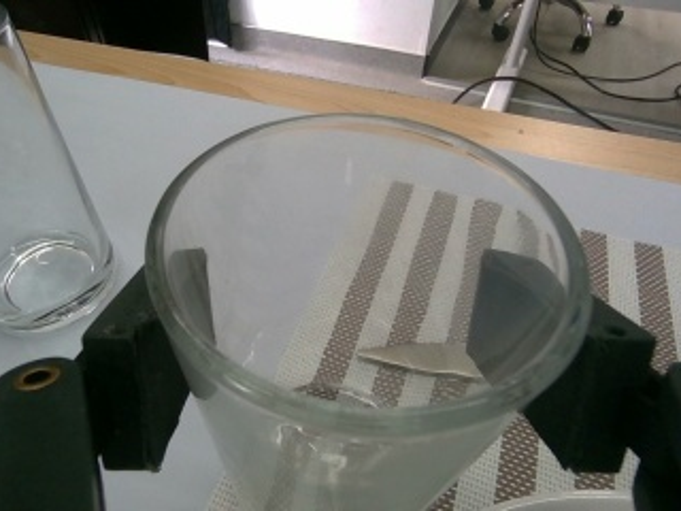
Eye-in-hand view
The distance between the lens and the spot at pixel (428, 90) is 1591 mm.
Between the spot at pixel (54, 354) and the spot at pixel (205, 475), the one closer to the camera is the spot at pixel (205, 475).
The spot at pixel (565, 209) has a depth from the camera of 237 mm.
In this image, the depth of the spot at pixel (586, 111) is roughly 1521 mm.
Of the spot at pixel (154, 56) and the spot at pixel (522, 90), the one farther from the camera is the spot at pixel (522, 90).
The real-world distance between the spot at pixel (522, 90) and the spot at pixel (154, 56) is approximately 1497 mm.
